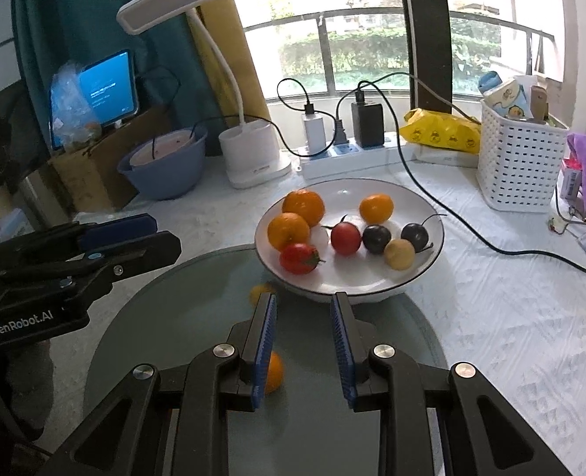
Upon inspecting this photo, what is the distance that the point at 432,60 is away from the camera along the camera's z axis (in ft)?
1.082

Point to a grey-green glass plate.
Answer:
(315, 434)

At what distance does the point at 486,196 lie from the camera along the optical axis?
268mm

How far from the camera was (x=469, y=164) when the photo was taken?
1.080 ft

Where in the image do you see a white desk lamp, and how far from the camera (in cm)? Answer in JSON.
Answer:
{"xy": [254, 153], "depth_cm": 41.3}

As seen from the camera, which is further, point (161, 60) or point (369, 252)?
point (161, 60)

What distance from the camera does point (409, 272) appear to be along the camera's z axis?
21.0 centimetres

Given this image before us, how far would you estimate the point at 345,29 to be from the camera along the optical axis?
136.6 centimetres

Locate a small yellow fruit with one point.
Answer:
[259,292]

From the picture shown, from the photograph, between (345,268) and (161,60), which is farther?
(161,60)

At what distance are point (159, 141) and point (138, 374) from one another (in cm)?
47.1

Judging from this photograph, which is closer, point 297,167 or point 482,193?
point 482,193

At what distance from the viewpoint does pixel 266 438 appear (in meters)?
0.141

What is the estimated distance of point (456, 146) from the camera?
327 millimetres

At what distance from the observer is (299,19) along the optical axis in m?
1.383

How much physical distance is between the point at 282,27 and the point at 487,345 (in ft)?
6.644

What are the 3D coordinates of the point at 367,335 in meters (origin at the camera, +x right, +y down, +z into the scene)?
(0.026, 0.035, 0.090)

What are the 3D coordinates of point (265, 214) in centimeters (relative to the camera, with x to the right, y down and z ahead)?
(-2.8, -2.4, 27.8)

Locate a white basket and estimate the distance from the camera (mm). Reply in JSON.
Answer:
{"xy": [519, 161], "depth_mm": 206}

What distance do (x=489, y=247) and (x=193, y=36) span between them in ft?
1.687

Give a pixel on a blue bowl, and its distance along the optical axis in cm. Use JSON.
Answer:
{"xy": [166, 166], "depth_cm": 35.3}

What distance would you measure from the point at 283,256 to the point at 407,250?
0.340 feet

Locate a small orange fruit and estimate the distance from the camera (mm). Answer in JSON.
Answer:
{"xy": [274, 372], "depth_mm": 155}
